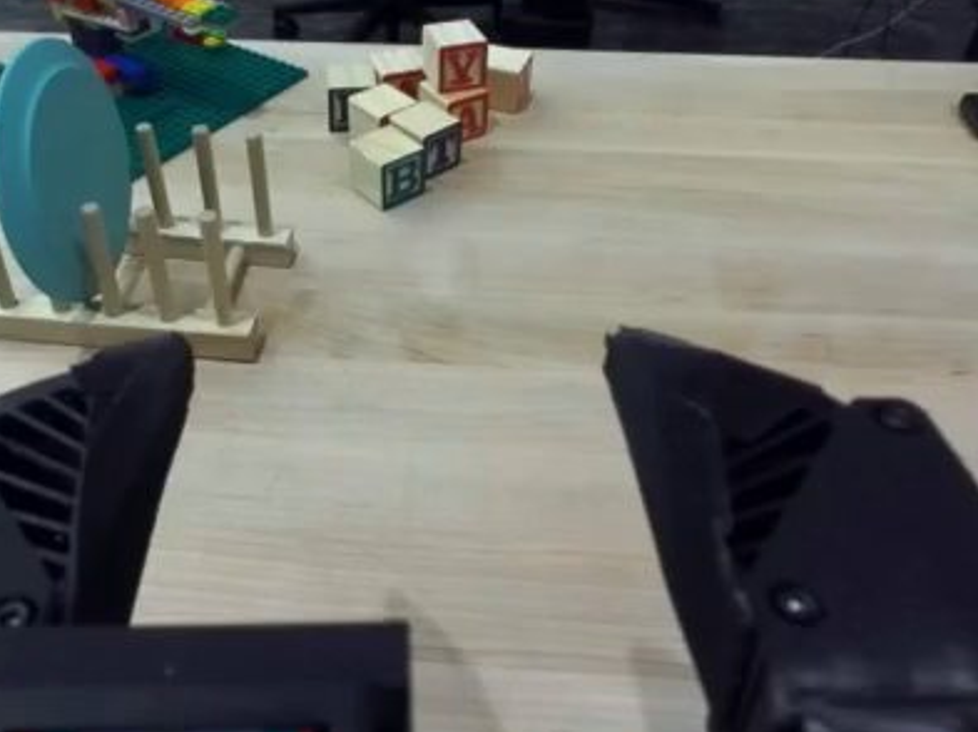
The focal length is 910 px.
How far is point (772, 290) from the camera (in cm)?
43.9
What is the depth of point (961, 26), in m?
2.488
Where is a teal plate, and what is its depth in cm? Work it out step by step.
Pixel: (60, 145)
Endpoints: (53, 40), (66, 299)
Size in pixels = √((66 - 53)² + (299 - 40)²) = 259 px
Physical size ≈ 10.9 cm
Distance = focal length × physical size / size in pixels = 910 × 10.9 / 259 = 38.3 cm
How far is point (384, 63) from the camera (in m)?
0.555
